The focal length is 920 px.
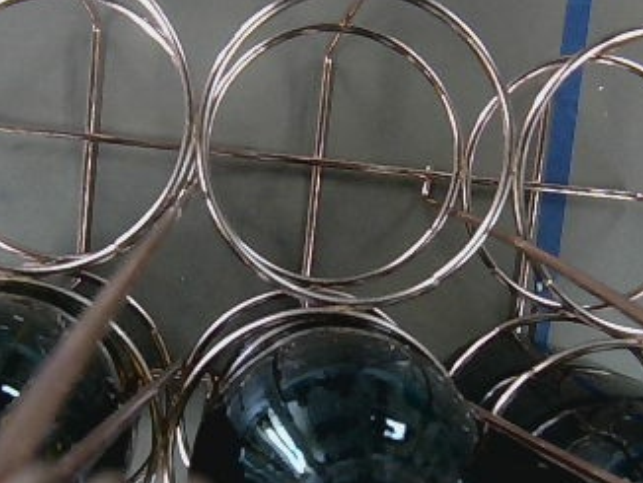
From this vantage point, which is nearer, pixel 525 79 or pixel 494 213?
pixel 494 213

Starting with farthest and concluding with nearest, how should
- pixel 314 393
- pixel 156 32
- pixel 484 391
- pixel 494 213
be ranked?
1. pixel 156 32
2. pixel 484 391
3. pixel 494 213
4. pixel 314 393

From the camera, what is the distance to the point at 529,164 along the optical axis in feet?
1.205

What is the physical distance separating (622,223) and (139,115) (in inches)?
7.70

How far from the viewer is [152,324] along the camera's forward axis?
1.153 feet

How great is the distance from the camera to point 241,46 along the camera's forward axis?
352 millimetres

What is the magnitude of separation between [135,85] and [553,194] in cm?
16.8

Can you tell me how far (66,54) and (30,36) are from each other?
14mm

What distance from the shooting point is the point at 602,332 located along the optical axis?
368mm

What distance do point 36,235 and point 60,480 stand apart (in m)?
0.233

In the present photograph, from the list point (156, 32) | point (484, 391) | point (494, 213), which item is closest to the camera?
point (494, 213)

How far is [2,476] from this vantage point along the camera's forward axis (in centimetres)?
13.0

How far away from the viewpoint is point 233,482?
0.654 ft

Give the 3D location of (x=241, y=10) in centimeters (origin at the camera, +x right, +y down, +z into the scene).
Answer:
(-3.0, -8.7, 35.4)

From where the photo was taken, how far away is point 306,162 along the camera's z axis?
1.172 ft

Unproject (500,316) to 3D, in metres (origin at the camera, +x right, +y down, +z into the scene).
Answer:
(0.071, 0.030, 0.366)

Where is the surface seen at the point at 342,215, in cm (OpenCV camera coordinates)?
(0.8, -1.0, 36.1)

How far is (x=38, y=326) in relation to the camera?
0.202m

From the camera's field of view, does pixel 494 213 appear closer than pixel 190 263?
Yes

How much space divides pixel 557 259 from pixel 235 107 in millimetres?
140

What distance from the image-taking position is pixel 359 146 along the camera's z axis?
360 millimetres

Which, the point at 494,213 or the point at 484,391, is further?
the point at 484,391

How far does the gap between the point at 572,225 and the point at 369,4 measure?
118 mm
